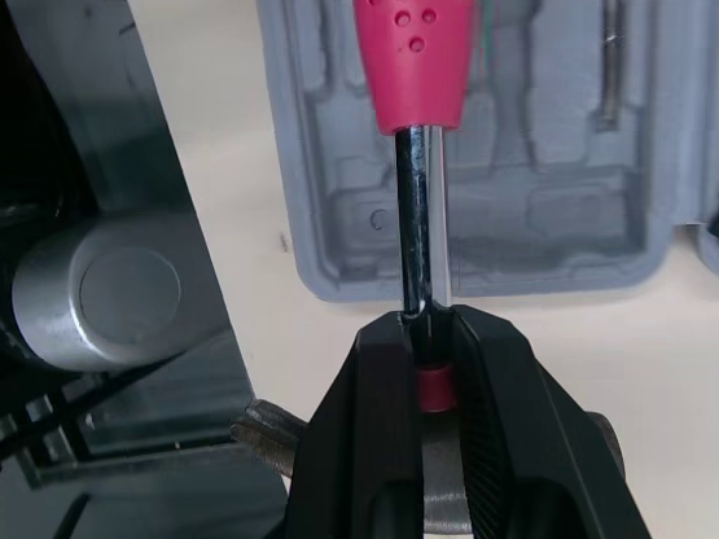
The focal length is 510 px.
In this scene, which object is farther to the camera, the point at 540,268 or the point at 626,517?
the point at 540,268

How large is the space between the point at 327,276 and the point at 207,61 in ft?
0.275

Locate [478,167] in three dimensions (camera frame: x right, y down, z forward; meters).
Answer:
(0.039, -0.033, 0.166)

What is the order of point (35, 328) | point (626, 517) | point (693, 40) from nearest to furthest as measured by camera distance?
1. point (626, 517)
2. point (693, 40)
3. point (35, 328)

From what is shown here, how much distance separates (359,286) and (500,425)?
0.116 m

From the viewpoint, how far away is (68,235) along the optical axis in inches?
11.37

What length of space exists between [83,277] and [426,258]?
236 mm

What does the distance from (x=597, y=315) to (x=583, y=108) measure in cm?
7.1

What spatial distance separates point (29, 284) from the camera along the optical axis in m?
0.280

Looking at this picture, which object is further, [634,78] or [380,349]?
[634,78]

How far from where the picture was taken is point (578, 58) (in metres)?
0.151

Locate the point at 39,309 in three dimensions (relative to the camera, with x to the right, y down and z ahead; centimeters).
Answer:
(-16.8, 2.1, 27.7)

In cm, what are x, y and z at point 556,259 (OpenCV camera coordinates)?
(6.3, -0.3, 16.2)

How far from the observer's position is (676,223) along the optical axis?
0.502ft

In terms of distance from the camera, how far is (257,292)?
0.199m

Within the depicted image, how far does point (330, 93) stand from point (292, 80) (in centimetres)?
1.3

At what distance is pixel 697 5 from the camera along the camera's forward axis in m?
0.140

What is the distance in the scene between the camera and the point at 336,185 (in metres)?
0.176

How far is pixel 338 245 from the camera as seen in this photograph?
178mm

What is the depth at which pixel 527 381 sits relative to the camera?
6.8 centimetres

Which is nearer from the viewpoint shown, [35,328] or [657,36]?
[657,36]

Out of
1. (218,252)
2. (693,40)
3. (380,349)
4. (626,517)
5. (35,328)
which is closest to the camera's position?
(626,517)

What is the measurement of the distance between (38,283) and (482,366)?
0.912 ft
